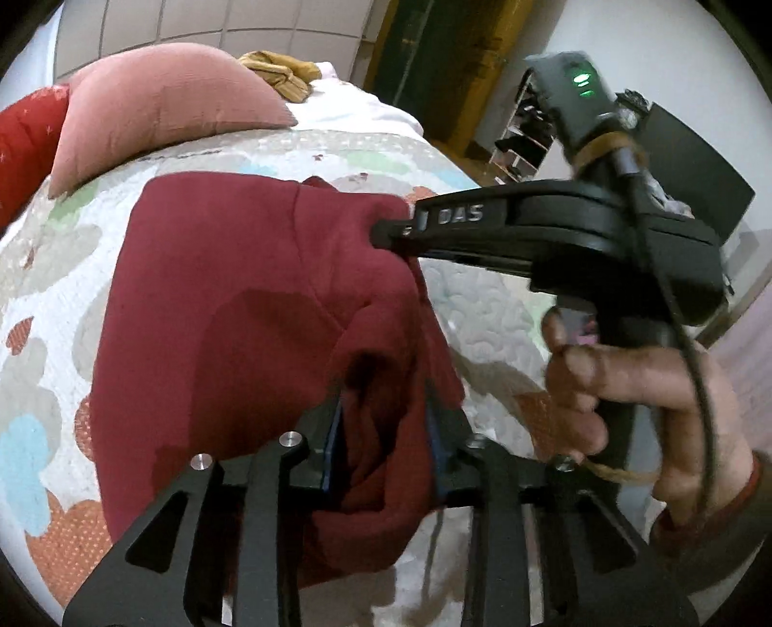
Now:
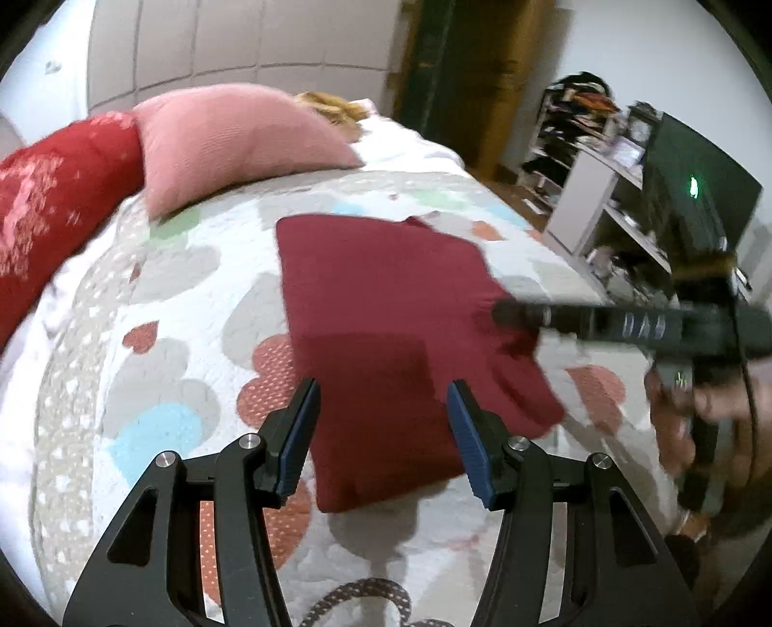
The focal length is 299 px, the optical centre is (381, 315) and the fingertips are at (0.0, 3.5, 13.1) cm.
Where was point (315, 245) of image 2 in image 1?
[180, 210]
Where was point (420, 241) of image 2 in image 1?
[317, 202]
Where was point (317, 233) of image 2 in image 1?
[186, 195]
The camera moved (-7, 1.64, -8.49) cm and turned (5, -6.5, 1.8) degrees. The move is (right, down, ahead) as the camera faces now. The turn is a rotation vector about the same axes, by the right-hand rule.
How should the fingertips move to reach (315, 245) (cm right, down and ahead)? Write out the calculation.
Match in image 1: (180, 210)
Lens distortion: too large to triangulate
Depth by eye ≈ 25.6 cm
Right of the camera ≈ -5.9 cm
Down from the camera ≈ -6.2 cm
From the fingertips = (right, down, depth) - fingertips = (-5.9, -6.2, 25.6) - (0.0, 3.5, 13.1) = (-5.9, -9.7, 12.5) cm
Between the fingers? no
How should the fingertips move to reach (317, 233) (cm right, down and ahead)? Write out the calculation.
Match in image 1: (186, 195)
Lens distortion: too large to triangulate
Depth by eye ≈ 26.4 cm
Right of the camera ≈ -6.0 cm
Down from the camera ≈ -7.6 cm
From the fingertips = (right, down, depth) - fingertips = (-6.0, -7.6, 26.4) - (0.0, 3.5, 13.1) = (-6.0, -11.1, 13.3) cm
Between the fingers? no
